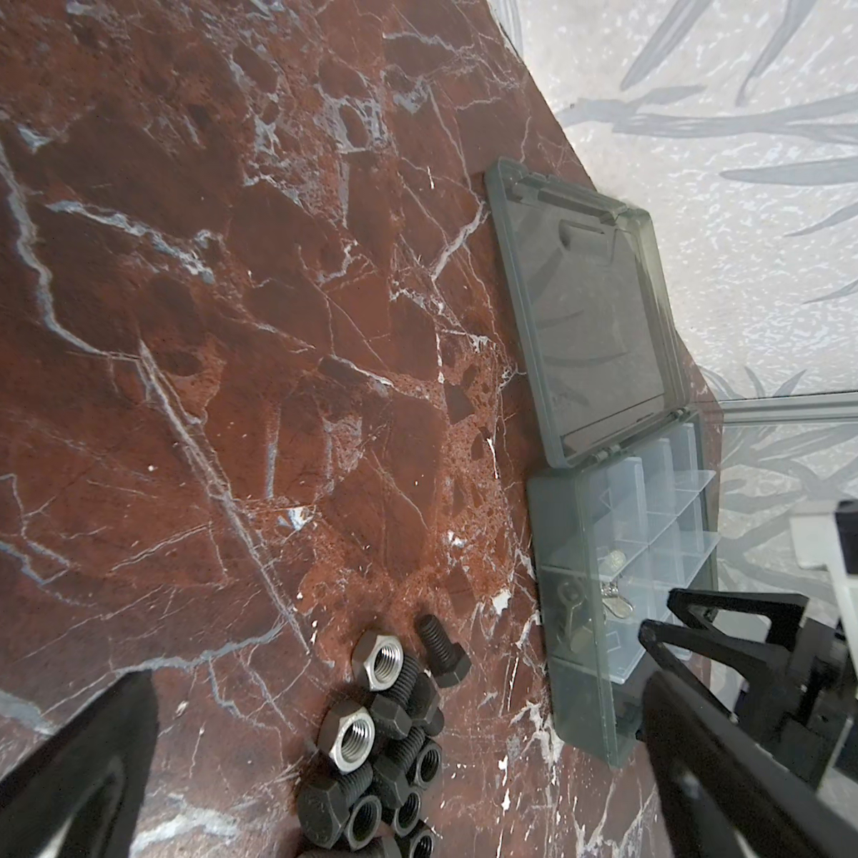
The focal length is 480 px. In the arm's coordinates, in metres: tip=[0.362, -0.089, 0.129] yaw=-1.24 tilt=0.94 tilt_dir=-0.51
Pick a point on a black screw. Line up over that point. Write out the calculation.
Black screw: at (440, 653)
Where the gripper would land: (167, 600)
Gap right in the image ≈ 0.139 m
Gap up in the image ≈ -0.047 m
Image right, in the arm's axes = (cos(yaw), sin(yaw)) = (cos(-1.24), sin(-1.24)) = (0.325, -0.946)
Image up, in the arm's axes = (-sin(yaw), cos(yaw)) = (0.946, 0.325)
Move = gap right · image right + gap up · image up = 0.139 · (0.325, -0.946) + (-0.047) · (0.946, 0.325) = (0.001, -0.147) m
Target = tip + move = (0.362, -0.089) + (0.001, -0.147) = (0.363, -0.236) m
Distance to move = √(0.001² + (-0.147)²) = 0.147 m
Lined up before the move (within 0.02 m)? 0.147 ≥ 0.02, so no
